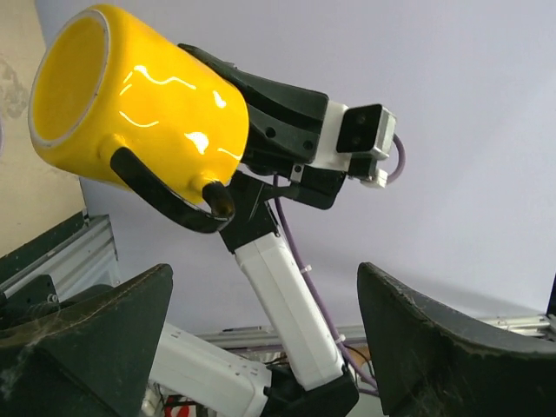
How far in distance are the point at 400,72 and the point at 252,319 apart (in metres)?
0.577

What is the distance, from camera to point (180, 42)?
0.568 metres

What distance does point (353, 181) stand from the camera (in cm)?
64.6

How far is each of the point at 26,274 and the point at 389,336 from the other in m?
0.523

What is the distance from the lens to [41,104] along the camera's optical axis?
16.4cm

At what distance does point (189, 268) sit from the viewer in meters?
0.709

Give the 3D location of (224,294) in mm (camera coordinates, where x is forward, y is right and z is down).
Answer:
(730, -125, 179)

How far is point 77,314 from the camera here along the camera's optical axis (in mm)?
88

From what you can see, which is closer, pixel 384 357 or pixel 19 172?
pixel 384 357

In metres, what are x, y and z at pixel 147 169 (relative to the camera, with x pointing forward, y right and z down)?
(0.148, -0.059, -0.018)

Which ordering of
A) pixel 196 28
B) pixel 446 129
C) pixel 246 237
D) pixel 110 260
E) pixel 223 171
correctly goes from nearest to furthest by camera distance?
pixel 223 171, pixel 246 237, pixel 196 28, pixel 446 129, pixel 110 260

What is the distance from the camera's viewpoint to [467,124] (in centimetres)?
60.6

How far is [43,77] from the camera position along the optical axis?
0.168 meters

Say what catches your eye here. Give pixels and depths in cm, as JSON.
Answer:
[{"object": "black handle", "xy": [165, 195], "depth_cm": 15.0}]

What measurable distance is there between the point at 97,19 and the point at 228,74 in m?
0.087

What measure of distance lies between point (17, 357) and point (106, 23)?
5.57 inches

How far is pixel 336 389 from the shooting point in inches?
14.29

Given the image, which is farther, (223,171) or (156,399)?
(156,399)
